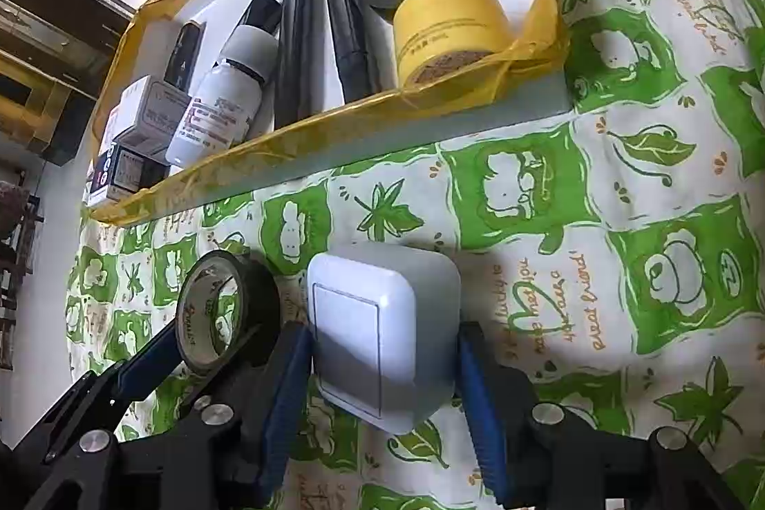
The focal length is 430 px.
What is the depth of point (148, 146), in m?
0.223
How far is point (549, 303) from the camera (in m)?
0.113
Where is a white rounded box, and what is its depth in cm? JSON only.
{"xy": [385, 330], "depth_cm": 9.9}
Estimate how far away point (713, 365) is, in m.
0.085
